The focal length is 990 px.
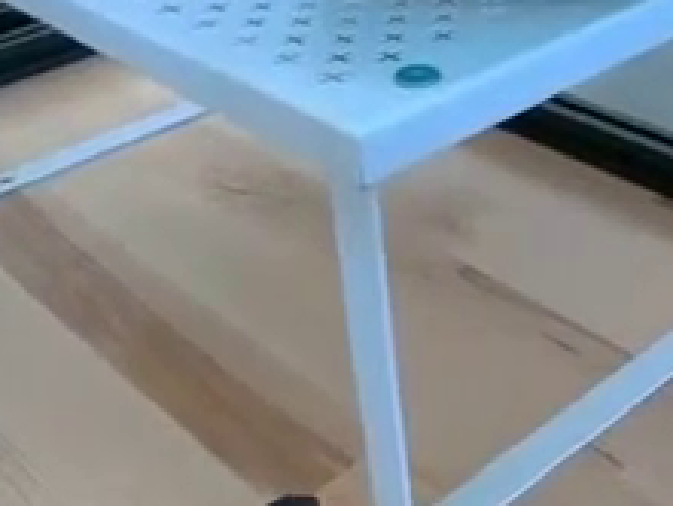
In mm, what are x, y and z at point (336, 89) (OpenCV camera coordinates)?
(1, -33, 213)

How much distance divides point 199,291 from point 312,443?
0.10 metres

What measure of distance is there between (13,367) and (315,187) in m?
0.15

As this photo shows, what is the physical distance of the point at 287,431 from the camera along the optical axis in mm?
328

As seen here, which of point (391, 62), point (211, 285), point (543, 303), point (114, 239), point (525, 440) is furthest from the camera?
point (114, 239)

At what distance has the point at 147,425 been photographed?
340 millimetres

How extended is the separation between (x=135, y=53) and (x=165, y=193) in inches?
8.65

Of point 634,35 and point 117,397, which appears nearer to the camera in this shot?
point 634,35

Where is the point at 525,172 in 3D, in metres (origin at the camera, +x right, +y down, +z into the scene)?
(0.087, -0.037, 0.457)

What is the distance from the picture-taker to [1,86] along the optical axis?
59.7cm

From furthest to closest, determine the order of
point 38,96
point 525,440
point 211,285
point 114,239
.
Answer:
1. point 38,96
2. point 114,239
3. point 211,285
4. point 525,440

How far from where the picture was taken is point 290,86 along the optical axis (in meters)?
0.22

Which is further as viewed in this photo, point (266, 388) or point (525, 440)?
point (266, 388)

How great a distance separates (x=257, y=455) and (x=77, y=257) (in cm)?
15.4

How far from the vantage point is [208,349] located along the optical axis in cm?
37.2

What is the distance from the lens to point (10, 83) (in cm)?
60.0

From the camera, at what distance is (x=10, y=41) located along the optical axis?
60.7cm

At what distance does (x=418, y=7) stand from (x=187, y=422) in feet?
0.53

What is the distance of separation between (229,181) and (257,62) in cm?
25.0

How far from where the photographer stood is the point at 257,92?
8.63 inches

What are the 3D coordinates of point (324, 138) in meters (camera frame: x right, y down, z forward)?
(-0.002, -0.022, 0.205)

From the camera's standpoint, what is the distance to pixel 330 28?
24.2cm

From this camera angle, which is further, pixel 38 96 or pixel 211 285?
pixel 38 96
